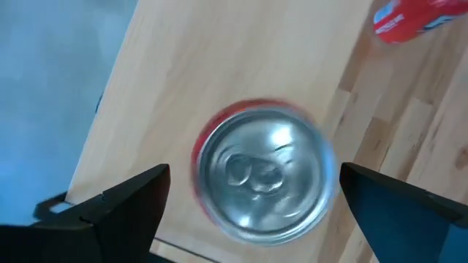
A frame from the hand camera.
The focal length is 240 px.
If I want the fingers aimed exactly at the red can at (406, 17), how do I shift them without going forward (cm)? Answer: Right 20.0 centimeters and up 9.1 centimeters
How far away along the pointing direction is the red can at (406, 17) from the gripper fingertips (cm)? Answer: Approx. 22.4 centimeters
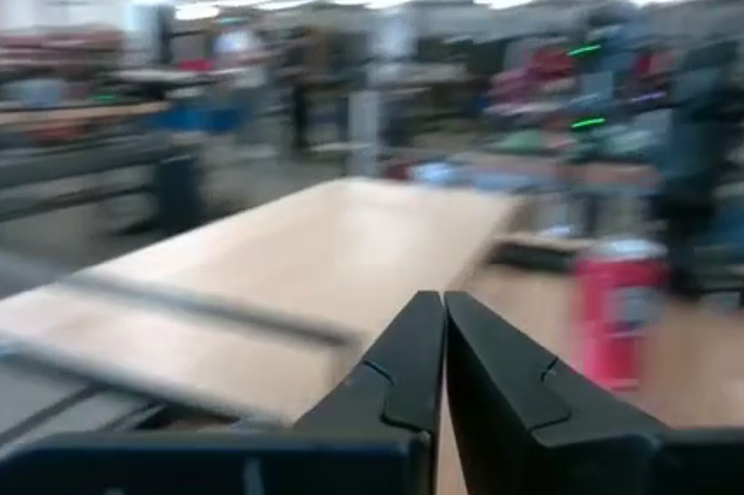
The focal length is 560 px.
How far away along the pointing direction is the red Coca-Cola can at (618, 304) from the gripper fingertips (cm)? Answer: Approx. 30.1 centimeters
